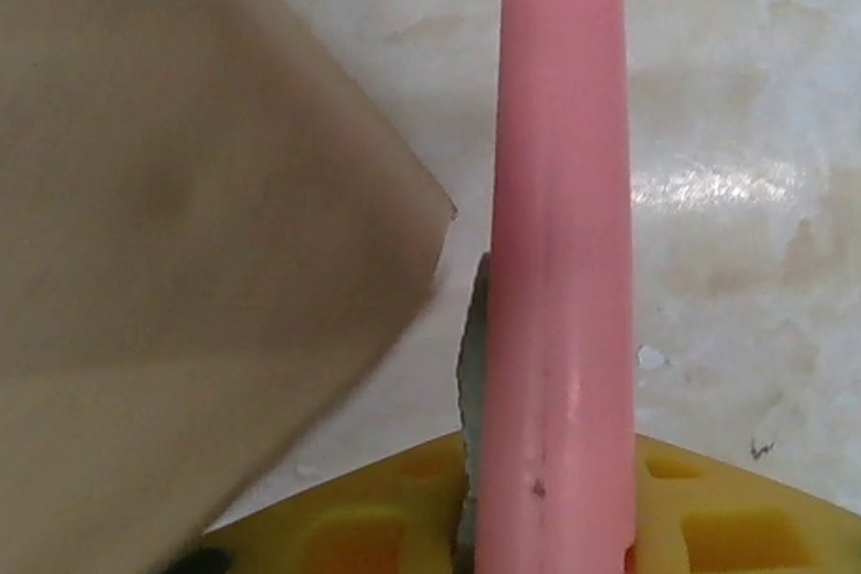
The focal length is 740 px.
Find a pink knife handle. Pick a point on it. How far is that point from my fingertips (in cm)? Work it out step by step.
Where the fingertips would meet: pixel (538, 472), depth ~ 9.3 cm
Pink knife handle: pixel (559, 484), depth ~ 6.1 cm
Forward = object depth - fingertip depth = 6.1 - 9.3 = -3.2 cm
Right of the fingertips ~ 0.2 cm
Down from the fingertips ~ -1.1 cm
Distance = sqrt(forward**2 + right**2 + down**2) = sqrt((-3.2)**2 + 0.2**2 + (-1.1)**2) = 3.4 cm
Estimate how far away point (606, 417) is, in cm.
6.4
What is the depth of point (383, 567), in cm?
7.1
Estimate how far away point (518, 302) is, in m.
0.066
